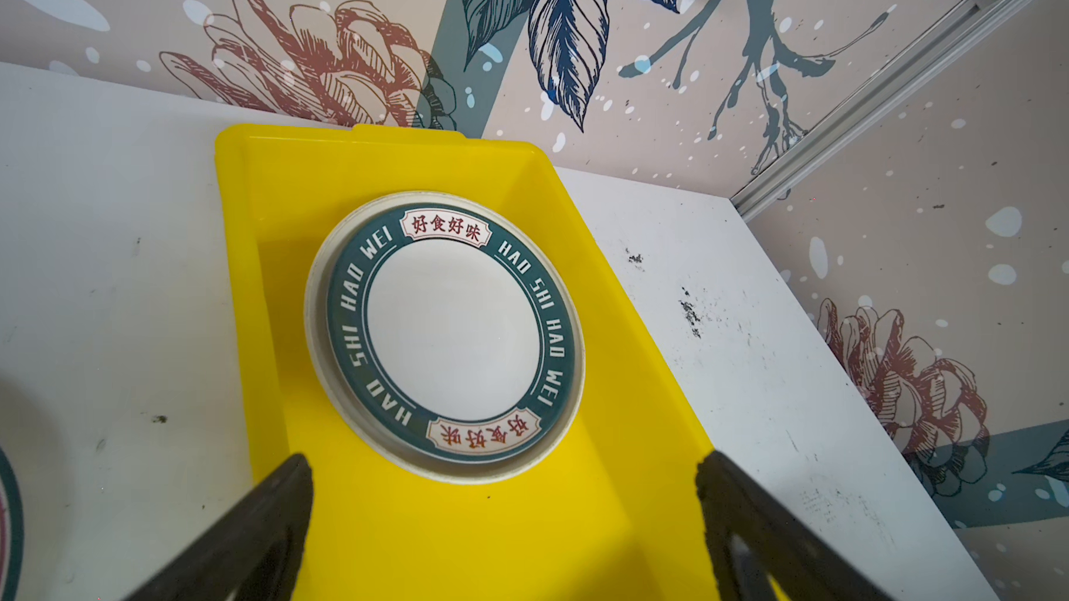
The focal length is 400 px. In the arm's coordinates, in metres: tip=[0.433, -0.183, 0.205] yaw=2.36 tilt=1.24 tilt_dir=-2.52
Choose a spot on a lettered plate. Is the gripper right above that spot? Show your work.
Lettered plate: at (445, 340)
Spot straight below the gripper: (353, 564)
Error right in the image ~ 0.025 m
Error up in the image ~ 0.110 m
Image right, in the arm's axes = (cos(yaw), sin(yaw)) = (cos(2.36), sin(2.36)) = (-0.710, 0.704)
Image up, in the arm's axes = (-sin(yaw), cos(yaw)) = (-0.704, -0.710)
Move = error right * image right + error up * image up = 0.025 * (-0.710, 0.704) + 0.110 * (-0.704, -0.710) = (-0.095, -0.060) m
New position = tip + move = (0.433, -0.183) + (-0.095, -0.060) = (0.338, -0.243) m
Length of the move = sqrt((-0.095)**2 + (-0.060)**2) = 0.112 m
Lined up (within 0.02 m)? 0.112 >= 0.02, so no
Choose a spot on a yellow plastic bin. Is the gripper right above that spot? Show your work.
Yellow plastic bin: at (590, 530)
Spot straight below the gripper: (353, 564)
Error right in the image ~ 0.161 m
Error up in the image ~ 0.023 m
Image right, in the arm's axes = (cos(yaw), sin(yaw)) = (cos(2.36), sin(2.36)) = (-0.710, 0.704)
Image up, in the arm's axes = (-sin(yaw), cos(yaw)) = (-0.704, -0.710)
Move = error right * image right + error up * image up = 0.161 * (-0.710, 0.704) + 0.023 * (-0.704, -0.710) = (-0.131, 0.097) m
New position = tip + move = (0.433, -0.183) + (-0.131, 0.097) = (0.302, -0.086) m
Length of the move = sqrt((-0.131)**2 + 0.097**2) = 0.163 m
Lined up (within 0.02 m)? 0.163 >= 0.02, so no
